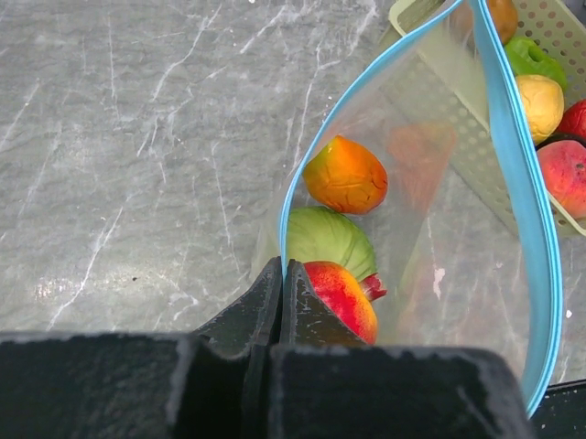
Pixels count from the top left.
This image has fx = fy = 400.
**Identify the one closer to the camera: the spot at (396, 401) or the spot at (80, 216). Use a full sentence.**
Of the spot at (396, 401) and the spot at (80, 216), nearest the camera position is the spot at (396, 401).

**More than 13 cm between the camera and the spot at (363, 331)? True or false?**
True

**How far is the spot at (396, 401) to the spot at (80, 216), in cm? Use a full sentence.**
The vector from the spot at (396, 401) to the spot at (80, 216) has a length of 35.6 cm.

**I'm trying to figure out if the spot at (390, 300) or the spot at (354, 229) is closer to the camera. Which? Use a full sentence.**
In this photo, of the spot at (390, 300) and the spot at (354, 229), the one closer to the camera is the spot at (354, 229).

**If you stretched a string from the spot at (390, 300) straight to the spot at (225, 36), how long would it be, in cm? Use a full sentence.**
Between the spot at (390, 300) and the spot at (225, 36), the distance is 31.5 cm.

**Distance from camera: which is greater, the spot at (225, 36) or the spot at (105, 390)? Use a full sentence.**
Ranking the spot at (225, 36) and the spot at (105, 390) by depth, the farther comes out as the spot at (225, 36).

